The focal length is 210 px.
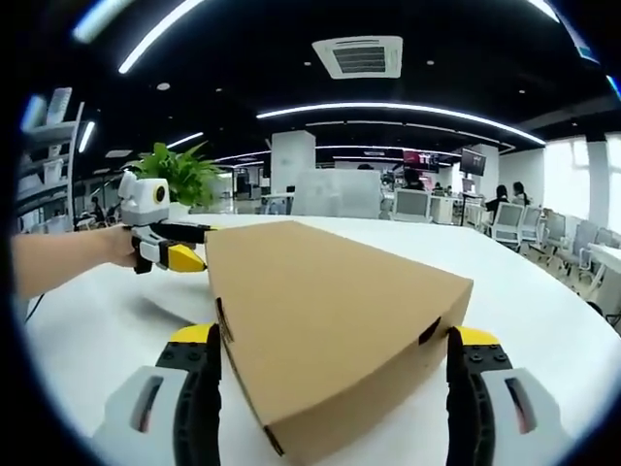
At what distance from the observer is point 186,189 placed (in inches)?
21.09

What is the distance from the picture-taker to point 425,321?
0.293 ft

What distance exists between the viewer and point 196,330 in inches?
3.38

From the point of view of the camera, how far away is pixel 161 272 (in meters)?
0.327

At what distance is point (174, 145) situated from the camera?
13.258 ft

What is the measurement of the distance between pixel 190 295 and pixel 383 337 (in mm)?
307

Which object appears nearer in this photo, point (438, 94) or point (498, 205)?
point (498, 205)

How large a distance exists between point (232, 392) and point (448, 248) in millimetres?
587

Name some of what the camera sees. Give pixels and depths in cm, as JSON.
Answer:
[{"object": "potted green plant", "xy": [177, 173], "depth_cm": 49.7}, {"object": "box", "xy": [330, 316], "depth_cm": 9.9}]

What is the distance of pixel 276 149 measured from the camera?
4.875 m

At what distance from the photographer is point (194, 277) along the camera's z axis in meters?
0.326

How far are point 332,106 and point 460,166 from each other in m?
2.565

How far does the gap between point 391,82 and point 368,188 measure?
8.761 feet

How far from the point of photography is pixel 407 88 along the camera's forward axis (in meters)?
2.505

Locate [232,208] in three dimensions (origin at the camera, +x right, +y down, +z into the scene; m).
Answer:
(-2.513, -0.750, 5.026)

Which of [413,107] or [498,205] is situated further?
[413,107]

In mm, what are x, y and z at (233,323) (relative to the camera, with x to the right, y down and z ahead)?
(-46, 43, 87)

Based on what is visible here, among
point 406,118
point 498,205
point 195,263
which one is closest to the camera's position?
point 195,263
